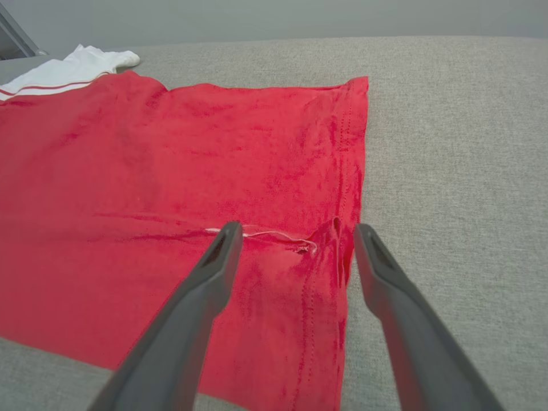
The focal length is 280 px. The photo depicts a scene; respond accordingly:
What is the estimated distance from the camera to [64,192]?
22.9 centimetres

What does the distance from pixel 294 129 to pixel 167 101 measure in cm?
12.7

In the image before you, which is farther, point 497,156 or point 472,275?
point 497,156

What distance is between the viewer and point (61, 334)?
17.3cm

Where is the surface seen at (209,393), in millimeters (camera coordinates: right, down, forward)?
(-33, 97, 145)

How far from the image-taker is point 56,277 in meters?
0.192

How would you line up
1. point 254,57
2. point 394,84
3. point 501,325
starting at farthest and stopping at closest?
point 254,57
point 394,84
point 501,325

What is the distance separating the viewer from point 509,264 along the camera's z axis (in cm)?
15.2

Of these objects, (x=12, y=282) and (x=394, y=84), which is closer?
(x=12, y=282)

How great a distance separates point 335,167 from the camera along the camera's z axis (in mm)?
197

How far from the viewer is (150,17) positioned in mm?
550

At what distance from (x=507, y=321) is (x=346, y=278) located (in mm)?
87

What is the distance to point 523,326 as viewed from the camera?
0.448 feet

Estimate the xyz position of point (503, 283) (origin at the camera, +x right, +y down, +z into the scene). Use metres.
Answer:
(0.127, 0.044, 0.148)

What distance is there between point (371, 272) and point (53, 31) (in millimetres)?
880

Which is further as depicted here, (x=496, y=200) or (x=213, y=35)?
(x=213, y=35)

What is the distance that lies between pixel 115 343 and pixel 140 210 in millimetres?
86

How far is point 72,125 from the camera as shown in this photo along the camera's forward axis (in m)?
0.262

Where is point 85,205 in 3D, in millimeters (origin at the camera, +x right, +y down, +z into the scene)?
(-144, 0, 218)

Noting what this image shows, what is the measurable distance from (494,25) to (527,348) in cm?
50.7

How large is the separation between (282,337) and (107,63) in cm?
37.2

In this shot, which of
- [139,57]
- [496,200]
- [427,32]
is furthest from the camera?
[427,32]

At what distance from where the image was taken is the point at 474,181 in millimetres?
182
